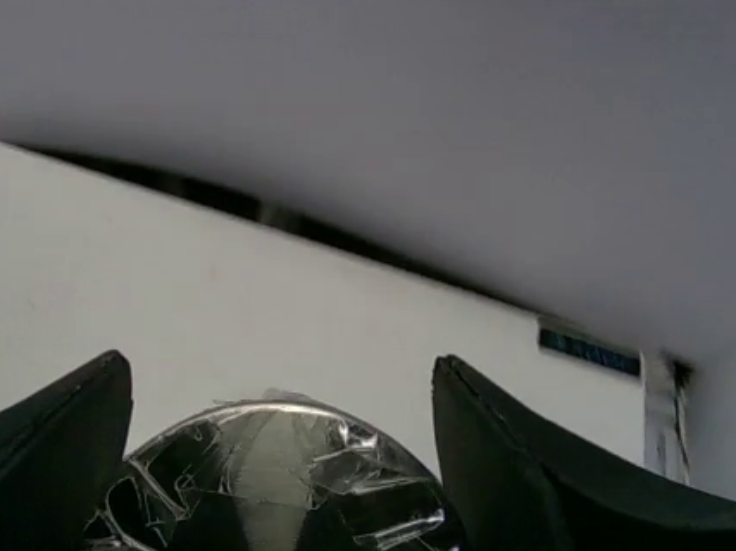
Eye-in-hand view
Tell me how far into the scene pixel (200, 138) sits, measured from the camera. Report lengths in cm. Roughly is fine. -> roughly 69 centimetres
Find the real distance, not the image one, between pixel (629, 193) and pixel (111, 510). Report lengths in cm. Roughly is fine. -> roughly 56 centimetres
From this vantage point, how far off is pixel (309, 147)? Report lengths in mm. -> roughly 658 millimetres
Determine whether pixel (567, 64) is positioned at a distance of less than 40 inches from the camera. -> yep
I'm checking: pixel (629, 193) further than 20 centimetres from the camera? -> yep
